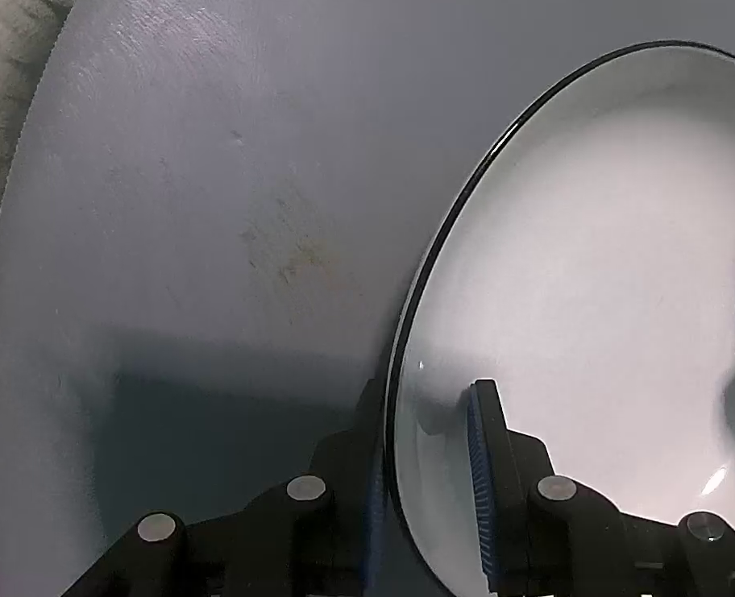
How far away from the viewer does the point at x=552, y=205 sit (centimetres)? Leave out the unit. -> 12.0
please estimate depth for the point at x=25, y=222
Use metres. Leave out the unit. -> 0.102
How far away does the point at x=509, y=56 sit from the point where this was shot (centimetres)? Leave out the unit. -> 12.5
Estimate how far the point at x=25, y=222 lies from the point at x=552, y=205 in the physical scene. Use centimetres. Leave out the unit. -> 13.6
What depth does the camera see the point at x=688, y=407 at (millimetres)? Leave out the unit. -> 145
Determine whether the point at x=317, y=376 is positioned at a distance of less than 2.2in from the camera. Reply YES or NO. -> NO
